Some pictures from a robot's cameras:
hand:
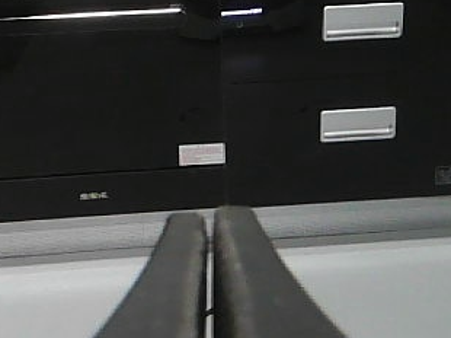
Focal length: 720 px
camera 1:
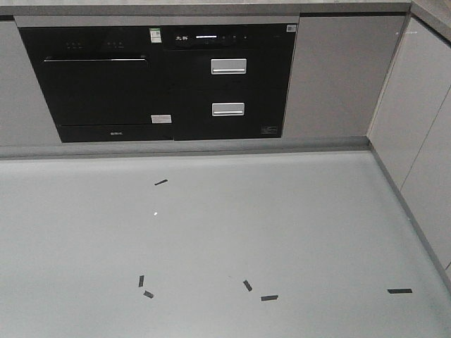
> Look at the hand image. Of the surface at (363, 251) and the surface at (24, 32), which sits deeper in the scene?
the surface at (363, 251)
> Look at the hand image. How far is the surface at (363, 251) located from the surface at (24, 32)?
0.89 metres
